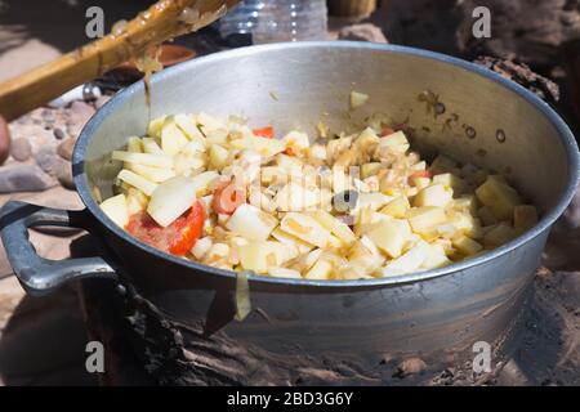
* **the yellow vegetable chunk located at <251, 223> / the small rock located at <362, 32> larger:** The small rock
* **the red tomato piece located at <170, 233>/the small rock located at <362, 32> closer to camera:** The red tomato piece
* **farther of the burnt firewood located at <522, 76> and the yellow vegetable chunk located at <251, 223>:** The burnt firewood
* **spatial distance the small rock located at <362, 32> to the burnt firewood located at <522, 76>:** 25.7 cm
